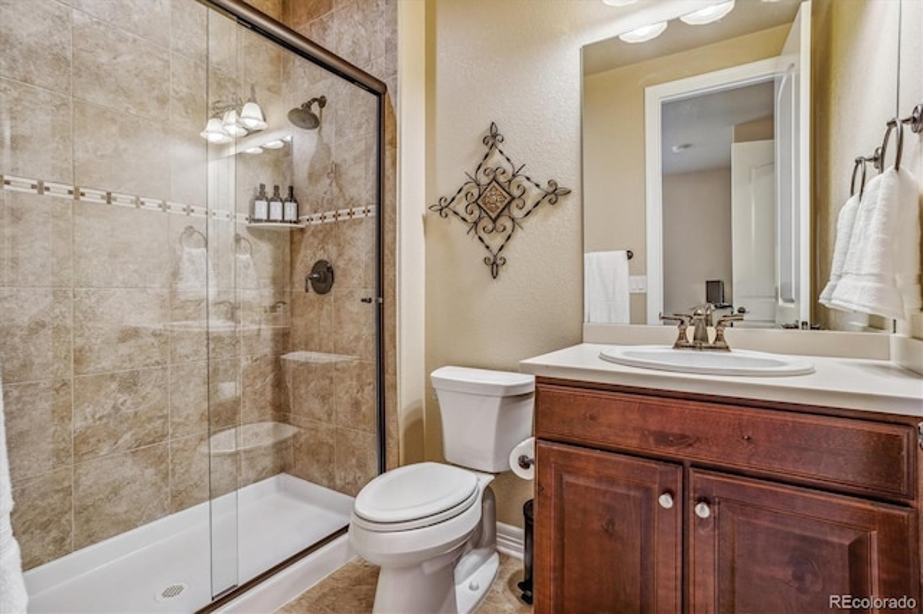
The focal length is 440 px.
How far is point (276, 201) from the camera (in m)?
2.154
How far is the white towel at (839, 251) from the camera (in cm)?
122.8
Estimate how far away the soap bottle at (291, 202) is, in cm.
219.1
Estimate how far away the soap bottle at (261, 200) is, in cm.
210.4
